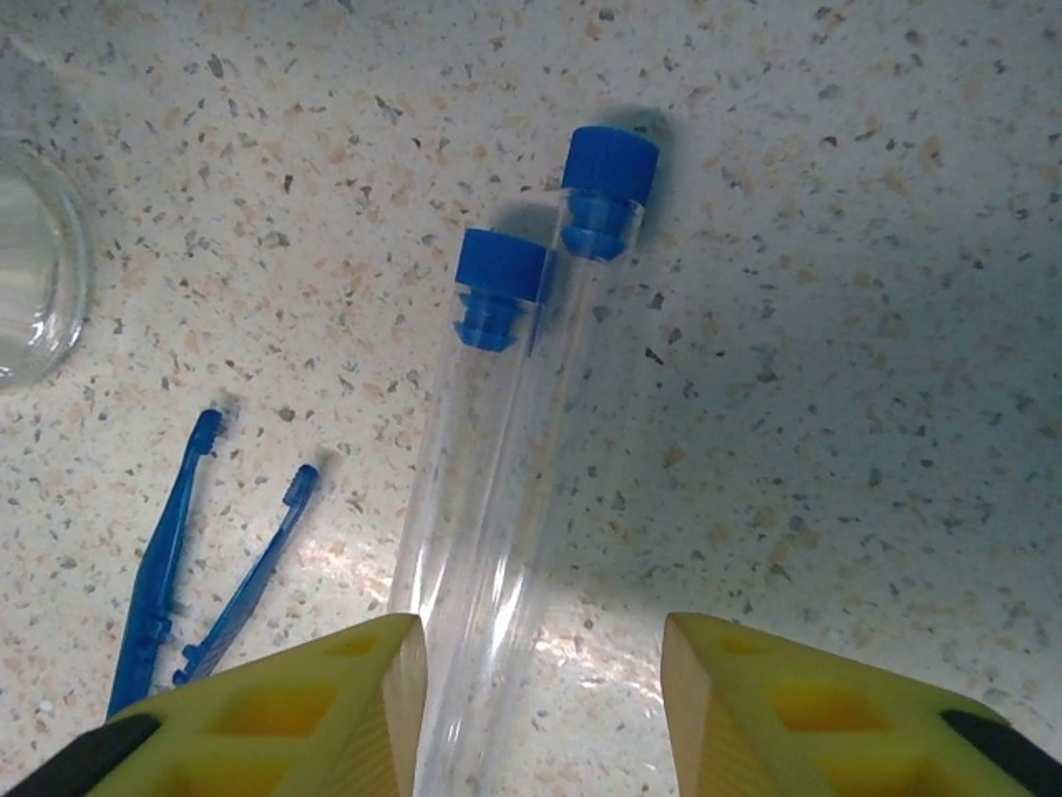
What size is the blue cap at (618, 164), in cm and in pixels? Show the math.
True span ≈ 1.5 cm
Opposite edges: (569, 153), (652, 172)
Span in pixels = √((652 − 569)² + (172 − 153)²) = 85 px
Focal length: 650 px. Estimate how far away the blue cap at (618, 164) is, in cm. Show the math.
Distance from the camera = focal length × true span / span in pixels = 650 × 1.5 / 85 = 11.5 cm
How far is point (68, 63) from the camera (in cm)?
14.2
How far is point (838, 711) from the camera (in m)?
0.07
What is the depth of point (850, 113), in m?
0.11
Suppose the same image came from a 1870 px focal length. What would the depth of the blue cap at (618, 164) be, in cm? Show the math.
Distance from the camera = focal length × true span / span in pixels = 1870 × 1.5 / 85 = 33.0 cm
